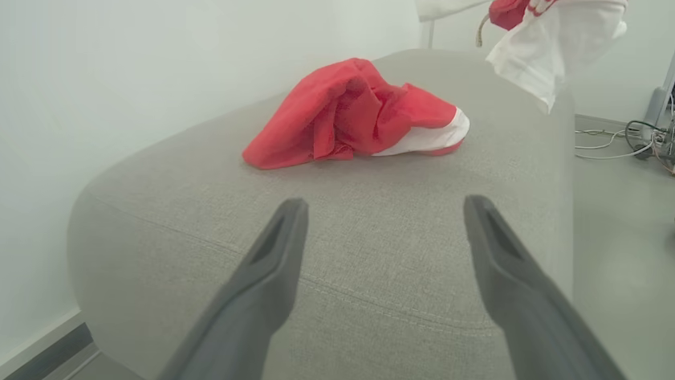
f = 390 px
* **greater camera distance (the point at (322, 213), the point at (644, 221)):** the point at (644, 221)
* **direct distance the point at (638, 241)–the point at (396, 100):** 33.1 inches
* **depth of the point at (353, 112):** 16.0 inches
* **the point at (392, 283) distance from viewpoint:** 12.6 inches
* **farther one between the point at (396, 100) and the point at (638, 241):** the point at (638, 241)
